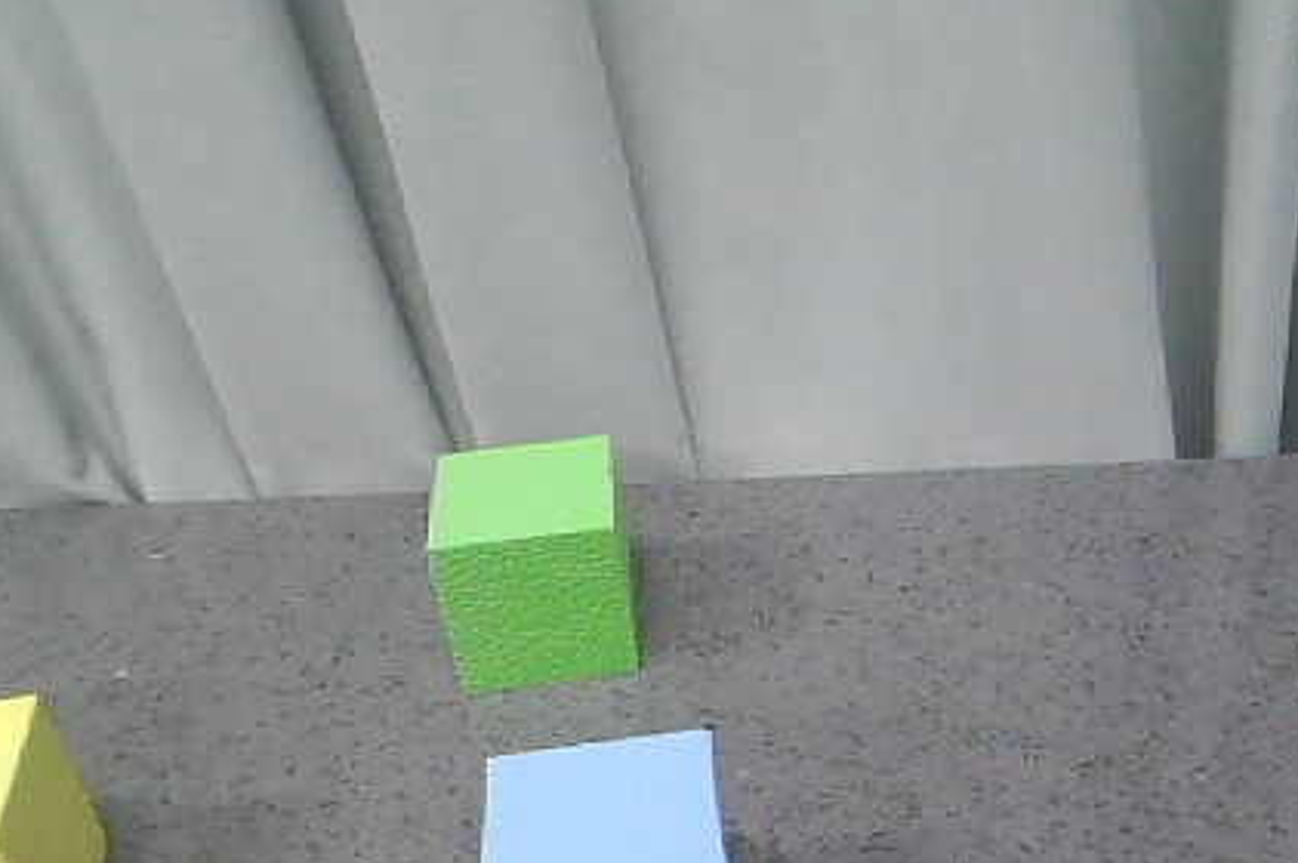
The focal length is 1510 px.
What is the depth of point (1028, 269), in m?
0.574
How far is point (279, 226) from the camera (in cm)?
56.1
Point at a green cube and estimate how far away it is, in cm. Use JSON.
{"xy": [525, 537], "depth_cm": 48.6}
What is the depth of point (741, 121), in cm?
55.6
